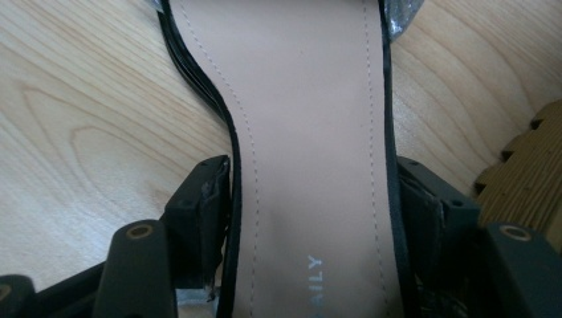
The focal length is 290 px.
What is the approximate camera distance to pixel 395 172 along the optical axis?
8.0 centimetres

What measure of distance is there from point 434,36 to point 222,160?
0.102 meters

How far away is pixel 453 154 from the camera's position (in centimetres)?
11.8

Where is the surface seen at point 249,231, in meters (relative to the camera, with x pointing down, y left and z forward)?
(0.019, 0.008, 0.076)

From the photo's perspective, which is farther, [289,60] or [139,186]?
[139,186]

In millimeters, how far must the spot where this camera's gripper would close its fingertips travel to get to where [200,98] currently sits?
52

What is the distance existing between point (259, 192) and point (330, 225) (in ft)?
0.069

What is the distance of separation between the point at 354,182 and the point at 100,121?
0.104m

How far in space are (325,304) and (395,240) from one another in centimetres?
2.4

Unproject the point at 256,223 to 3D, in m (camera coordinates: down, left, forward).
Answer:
(0.017, 0.006, 0.077)

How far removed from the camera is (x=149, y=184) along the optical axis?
0.116m

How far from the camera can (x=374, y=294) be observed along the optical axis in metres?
0.072

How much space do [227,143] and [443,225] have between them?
8.1 centimetres

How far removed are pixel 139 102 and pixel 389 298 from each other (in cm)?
11.3

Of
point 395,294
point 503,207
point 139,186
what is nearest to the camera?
point 395,294

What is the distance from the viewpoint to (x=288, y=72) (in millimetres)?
87

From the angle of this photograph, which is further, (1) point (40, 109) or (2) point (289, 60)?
(1) point (40, 109)

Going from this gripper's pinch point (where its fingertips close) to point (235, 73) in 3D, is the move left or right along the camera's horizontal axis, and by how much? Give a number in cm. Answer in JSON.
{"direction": "left", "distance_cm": 2.2}

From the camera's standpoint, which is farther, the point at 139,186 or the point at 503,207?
the point at 139,186

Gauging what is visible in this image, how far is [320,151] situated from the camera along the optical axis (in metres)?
0.081

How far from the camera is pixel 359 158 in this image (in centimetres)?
8.1

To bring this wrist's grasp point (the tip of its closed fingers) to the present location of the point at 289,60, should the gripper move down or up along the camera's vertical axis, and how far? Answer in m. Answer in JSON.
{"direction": "up", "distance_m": 0.037}

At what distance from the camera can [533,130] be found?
0.364 ft

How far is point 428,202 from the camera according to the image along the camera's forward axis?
0.237 ft

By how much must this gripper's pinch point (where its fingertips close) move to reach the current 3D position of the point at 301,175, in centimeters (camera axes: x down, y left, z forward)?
(-0.2, 0.3, -3.3)

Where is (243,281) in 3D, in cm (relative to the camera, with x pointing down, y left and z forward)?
(3.1, 0.9, 7.3)

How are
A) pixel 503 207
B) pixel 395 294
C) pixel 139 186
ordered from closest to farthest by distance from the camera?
pixel 395 294
pixel 503 207
pixel 139 186
